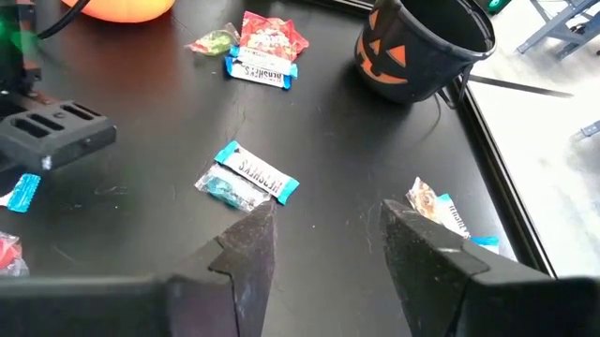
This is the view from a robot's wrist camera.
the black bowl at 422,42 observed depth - 37.2 centimeters
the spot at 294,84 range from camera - 43.7 centimeters
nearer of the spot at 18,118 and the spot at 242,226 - the spot at 242,226
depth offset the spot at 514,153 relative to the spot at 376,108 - 152.7 centimeters
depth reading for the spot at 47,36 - 32.1 centimeters
